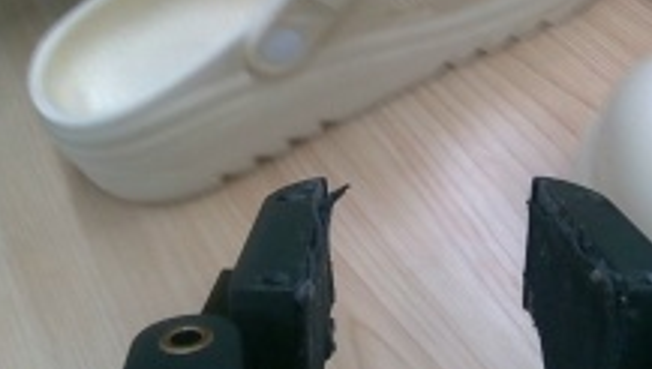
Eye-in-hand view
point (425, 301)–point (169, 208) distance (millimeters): 116
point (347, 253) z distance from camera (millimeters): 247
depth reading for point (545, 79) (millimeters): 267
